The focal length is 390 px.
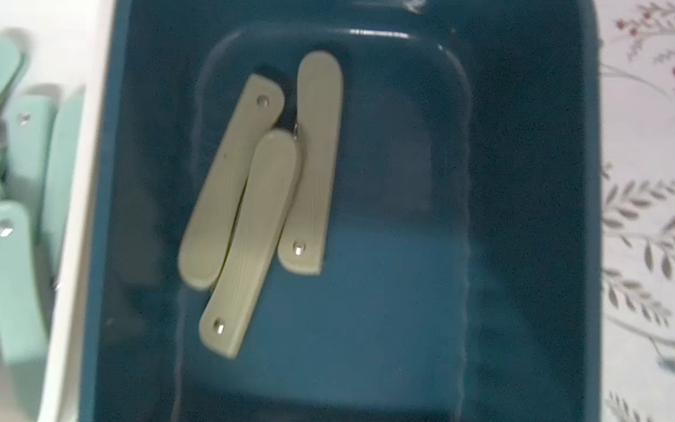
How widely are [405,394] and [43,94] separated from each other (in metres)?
0.229

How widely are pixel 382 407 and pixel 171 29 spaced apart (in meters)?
0.184

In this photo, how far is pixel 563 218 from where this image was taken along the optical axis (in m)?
0.153

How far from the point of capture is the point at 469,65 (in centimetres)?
21.0

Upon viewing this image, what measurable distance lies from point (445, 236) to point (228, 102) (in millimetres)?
123

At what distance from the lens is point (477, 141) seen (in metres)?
0.205

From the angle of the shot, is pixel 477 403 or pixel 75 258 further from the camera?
pixel 477 403

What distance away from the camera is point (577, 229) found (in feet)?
0.480

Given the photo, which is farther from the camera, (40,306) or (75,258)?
(40,306)

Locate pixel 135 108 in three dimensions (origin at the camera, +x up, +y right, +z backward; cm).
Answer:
(3.6, -7.5, -13.6)

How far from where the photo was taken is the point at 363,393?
0.187 meters

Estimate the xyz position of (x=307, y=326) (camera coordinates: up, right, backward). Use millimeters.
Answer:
(-53, -15, -187)

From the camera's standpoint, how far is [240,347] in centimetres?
18.0

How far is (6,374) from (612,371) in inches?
11.56

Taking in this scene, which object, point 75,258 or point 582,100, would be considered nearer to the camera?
point 75,258

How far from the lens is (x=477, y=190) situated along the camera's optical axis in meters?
0.202

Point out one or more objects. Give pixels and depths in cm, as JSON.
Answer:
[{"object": "blue box", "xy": [529, 201], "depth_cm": 17.0}]

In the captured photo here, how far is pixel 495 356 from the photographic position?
0.586 ft
